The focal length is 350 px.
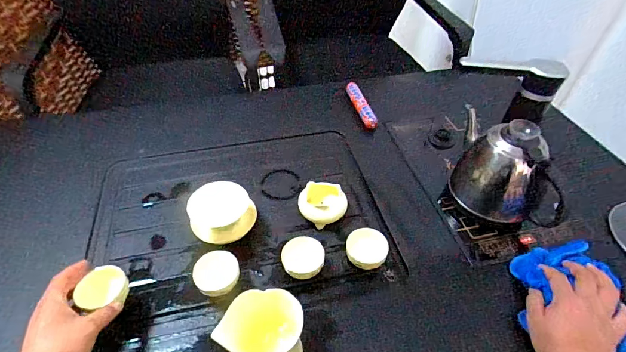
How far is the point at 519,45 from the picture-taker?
3.518 ft

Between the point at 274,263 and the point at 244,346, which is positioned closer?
the point at 244,346

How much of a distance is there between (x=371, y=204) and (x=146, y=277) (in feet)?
1.231

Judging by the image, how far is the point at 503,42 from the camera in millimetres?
1117

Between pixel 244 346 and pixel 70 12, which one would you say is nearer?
pixel 244 346

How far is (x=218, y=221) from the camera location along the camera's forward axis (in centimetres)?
53.7

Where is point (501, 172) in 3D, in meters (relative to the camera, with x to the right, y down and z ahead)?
(0.293, -0.005, 0.543)

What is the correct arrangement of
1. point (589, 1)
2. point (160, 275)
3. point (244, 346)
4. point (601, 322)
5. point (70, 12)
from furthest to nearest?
point (70, 12), point (589, 1), point (160, 275), point (601, 322), point (244, 346)

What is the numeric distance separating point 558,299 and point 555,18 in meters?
0.869

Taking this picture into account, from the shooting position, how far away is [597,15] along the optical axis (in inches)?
33.73

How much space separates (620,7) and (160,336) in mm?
1135

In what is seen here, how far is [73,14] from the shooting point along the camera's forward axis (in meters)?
1.016

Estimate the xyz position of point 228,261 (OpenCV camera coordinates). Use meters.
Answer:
(-0.117, 0.118, 0.482)

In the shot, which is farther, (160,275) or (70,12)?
(70,12)

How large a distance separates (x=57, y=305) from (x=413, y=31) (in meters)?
1.550

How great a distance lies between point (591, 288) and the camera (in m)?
0.435

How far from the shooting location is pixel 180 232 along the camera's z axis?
1.851 feet

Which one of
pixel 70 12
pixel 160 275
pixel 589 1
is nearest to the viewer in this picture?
pixel 160 275

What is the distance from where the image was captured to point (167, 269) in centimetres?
51.6

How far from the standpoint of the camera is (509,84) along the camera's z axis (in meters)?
0.614

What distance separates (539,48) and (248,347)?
1.128m

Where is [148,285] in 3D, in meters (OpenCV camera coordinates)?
(-0.233, 0.155, 0.494)

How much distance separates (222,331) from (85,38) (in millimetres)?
1067
